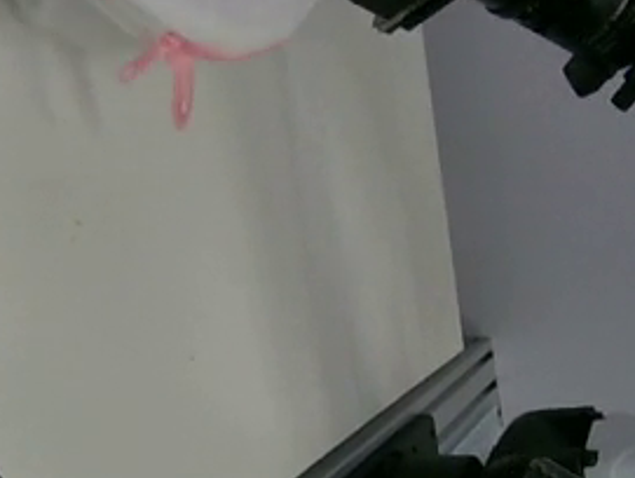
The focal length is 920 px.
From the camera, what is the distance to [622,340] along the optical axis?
0.852 m

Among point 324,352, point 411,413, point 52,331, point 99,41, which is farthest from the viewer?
point 411,413

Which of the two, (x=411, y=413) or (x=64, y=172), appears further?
(x=411, y=413)

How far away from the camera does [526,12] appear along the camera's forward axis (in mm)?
441

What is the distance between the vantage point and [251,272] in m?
0.510

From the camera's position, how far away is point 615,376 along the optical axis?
2.821 feet

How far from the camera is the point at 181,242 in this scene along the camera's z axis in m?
0.453

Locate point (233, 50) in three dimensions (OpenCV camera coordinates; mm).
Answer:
(-33, -72, 367)

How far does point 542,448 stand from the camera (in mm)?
550

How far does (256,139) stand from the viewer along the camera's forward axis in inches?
20.95

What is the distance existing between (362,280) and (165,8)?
1.096 feet

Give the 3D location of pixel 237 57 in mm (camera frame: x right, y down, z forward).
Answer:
(-32, -70, 373)

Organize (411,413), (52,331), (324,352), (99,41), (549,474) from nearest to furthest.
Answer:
(549,474) < (52,331) < (99,41) < (324,352) < (411,413)

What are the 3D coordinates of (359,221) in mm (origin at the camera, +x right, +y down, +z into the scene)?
(29, -11, 651)

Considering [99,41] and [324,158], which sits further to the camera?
[324,158]

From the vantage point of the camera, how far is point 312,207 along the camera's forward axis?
23.10 inches

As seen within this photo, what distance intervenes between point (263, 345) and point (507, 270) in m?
0.427

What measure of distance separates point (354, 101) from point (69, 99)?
30.8cm

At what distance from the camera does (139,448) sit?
0.402 m

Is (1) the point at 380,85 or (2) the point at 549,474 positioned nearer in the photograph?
(2) the point at 549,474

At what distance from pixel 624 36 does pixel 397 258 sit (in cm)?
30.0

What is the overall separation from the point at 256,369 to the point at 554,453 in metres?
0.188

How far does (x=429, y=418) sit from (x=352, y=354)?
0.411ft
